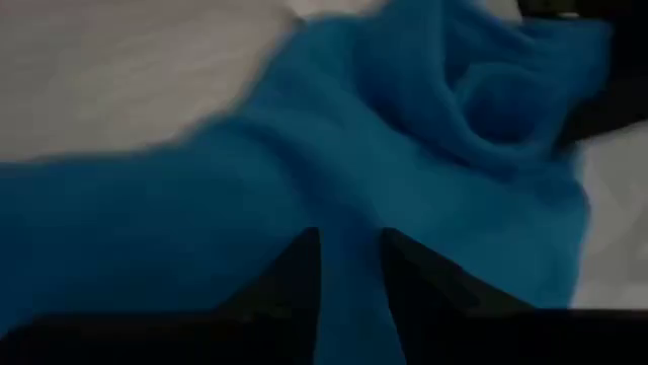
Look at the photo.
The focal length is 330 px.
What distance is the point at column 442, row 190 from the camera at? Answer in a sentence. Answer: Along the camera's viewing axis, the point at column 442, row 190 is 140 millimeters out.
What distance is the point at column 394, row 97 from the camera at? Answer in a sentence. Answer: Along the camera's viewing axis, the point at column 394, row 97 is 141 millimeters out.
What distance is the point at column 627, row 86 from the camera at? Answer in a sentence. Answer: Along the camera's viewing axis, the point at column 627, row 86 is 126 millimeters out.
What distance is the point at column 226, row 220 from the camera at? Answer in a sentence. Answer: Along the camera's viewing axis, the point at column 226, row 220 is 114 millimeters out.
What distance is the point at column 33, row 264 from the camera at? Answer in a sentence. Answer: Along the camera's viewing axis, the point at column 33, row 264 is 98 millimeters out.
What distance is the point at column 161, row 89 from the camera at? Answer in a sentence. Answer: Along the camera's viewing axis, the point at column 161, row 89 is 136 millimeters out.
